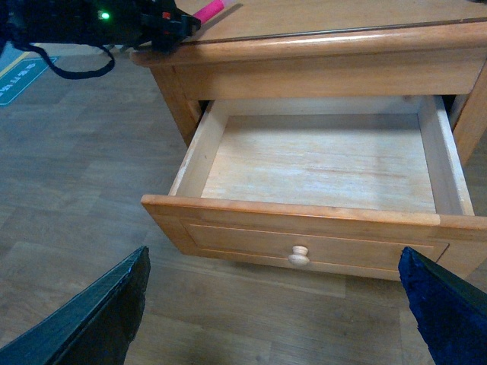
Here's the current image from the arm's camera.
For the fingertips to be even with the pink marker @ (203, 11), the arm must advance 0.395 metres.
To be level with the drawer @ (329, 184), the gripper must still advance 0.316 metres.
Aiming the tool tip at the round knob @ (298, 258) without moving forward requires 0.054 metres to the right and 0.175 metres down.
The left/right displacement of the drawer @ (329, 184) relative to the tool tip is 0.118 metres to the right.
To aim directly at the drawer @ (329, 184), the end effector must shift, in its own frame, down.
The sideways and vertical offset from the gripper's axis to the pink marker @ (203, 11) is 0.064 metres to the left and 0.071 metres up.
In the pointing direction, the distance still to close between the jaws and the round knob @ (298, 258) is 0.182 metres.
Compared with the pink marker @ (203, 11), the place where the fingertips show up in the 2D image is lower.
